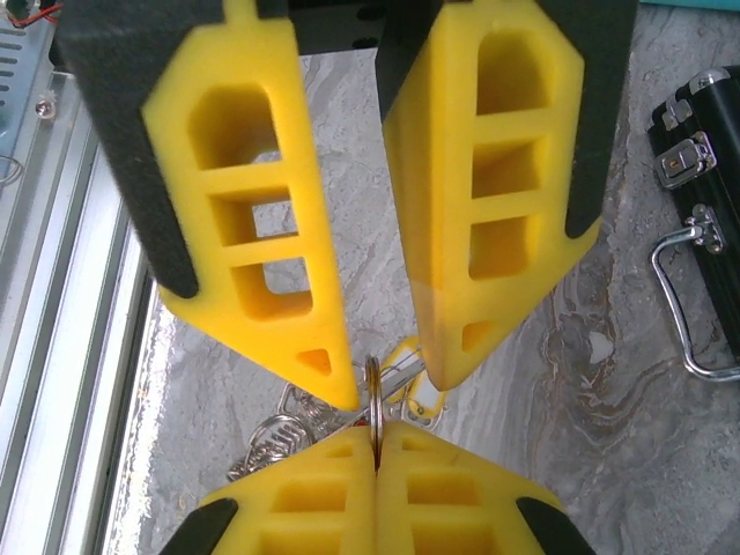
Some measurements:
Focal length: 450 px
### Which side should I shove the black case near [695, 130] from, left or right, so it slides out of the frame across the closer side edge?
left

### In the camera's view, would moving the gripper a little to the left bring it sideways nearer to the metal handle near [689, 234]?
no

